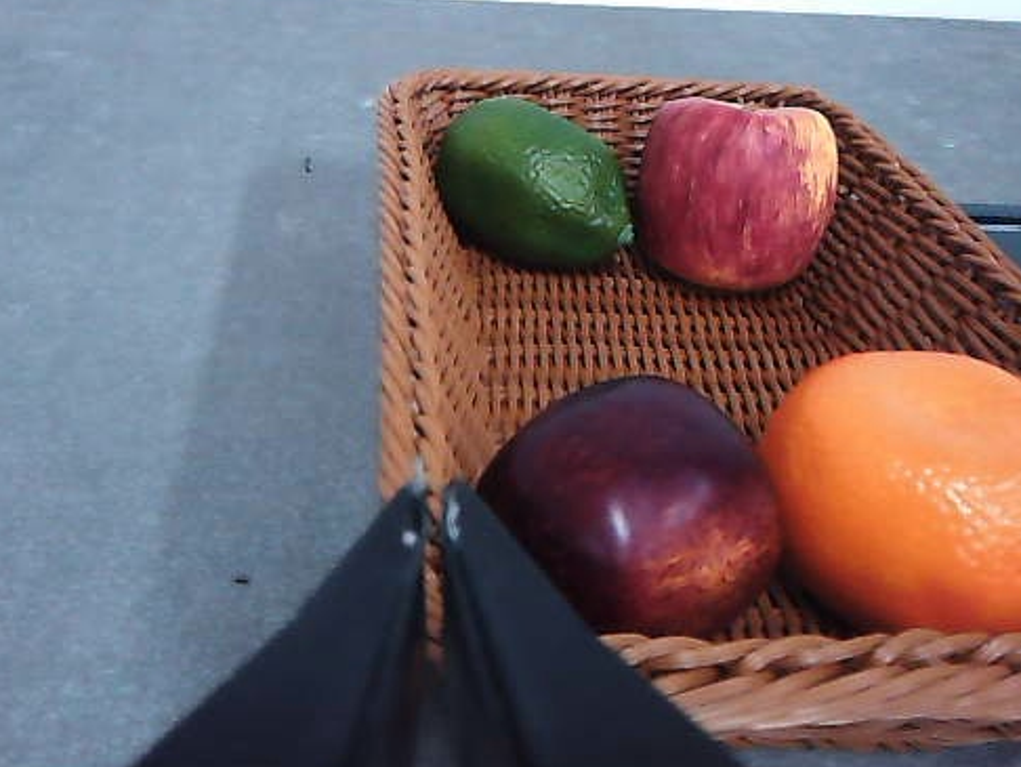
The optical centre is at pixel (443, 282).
Estimate the camera-relative 3D coordinates of the apple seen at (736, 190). Units: meters. Axes: x right, y up, z backward.
Answer: (0.101, 0.032, -0.330)
